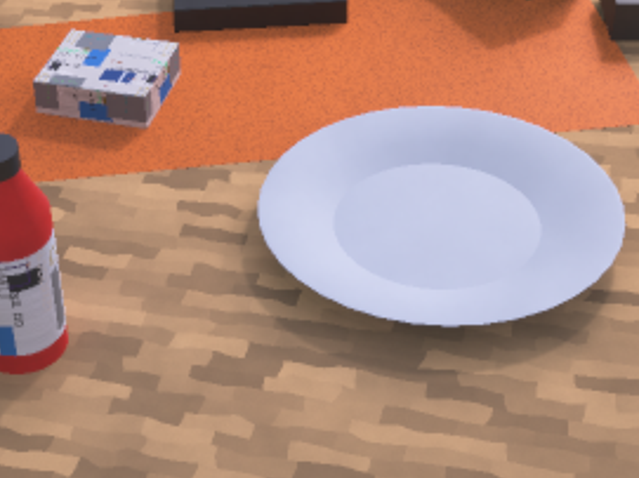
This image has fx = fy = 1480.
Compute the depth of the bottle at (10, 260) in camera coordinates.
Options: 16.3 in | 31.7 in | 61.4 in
31.7 in
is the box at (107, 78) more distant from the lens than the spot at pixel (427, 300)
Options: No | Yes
Yes
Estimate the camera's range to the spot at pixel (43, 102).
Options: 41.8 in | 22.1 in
41.8 in
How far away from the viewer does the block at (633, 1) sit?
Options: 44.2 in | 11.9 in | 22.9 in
44.2 in
